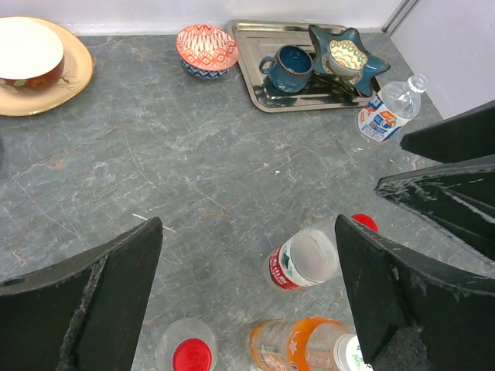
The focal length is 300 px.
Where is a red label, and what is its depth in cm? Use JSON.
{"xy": [281, 280], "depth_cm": 40.0}
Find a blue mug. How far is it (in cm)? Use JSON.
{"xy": [291, 77], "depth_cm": 58.8}
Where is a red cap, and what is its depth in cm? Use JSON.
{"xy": [193, 353], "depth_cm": 24.5}
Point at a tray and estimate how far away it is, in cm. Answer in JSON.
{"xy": [258, 38], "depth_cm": 68.9}
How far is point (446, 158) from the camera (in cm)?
24.5
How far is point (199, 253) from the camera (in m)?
0.45
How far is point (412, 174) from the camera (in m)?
0.19
